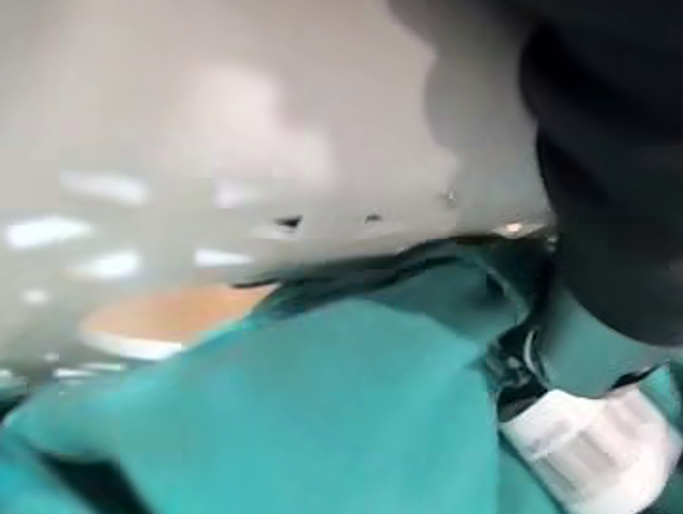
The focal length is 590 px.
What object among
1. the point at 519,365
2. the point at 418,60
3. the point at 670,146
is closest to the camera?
the point at 670,146

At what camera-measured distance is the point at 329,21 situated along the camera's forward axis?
7.3cm

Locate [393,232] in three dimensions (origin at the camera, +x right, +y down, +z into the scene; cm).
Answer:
(0.8, -0.4, 9.5)

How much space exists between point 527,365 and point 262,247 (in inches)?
1.98

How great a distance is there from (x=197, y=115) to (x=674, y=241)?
0.058 metres

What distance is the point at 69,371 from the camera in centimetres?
12.0

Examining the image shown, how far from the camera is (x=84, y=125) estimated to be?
74 mm

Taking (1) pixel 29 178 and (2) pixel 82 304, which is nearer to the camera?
(1) pixel 29 178

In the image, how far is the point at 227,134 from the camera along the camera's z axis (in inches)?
3.00

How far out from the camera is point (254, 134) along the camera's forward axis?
77 mm

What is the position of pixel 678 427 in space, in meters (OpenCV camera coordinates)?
(0.066, 0.034, 0.109)

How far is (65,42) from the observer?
69 mm

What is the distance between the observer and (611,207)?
67mm

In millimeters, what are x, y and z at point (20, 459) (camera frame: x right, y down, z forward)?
(-53, 34, 110)

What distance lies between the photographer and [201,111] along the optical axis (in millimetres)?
74

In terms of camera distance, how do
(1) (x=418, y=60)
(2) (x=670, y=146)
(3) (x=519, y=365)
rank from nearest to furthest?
1. (2) (x=670, y=146)
2. (1) (x=418, y=60)
3. (3) (x=519, y=365)

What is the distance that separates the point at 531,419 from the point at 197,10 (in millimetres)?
83

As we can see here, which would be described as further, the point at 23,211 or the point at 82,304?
the point at 82,304

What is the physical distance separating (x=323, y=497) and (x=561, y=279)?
0.167 feet

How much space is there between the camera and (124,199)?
82 millimetres

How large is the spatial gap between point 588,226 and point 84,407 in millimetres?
88

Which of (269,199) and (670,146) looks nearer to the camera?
(670,146)

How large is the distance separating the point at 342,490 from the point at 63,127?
6.4 cm
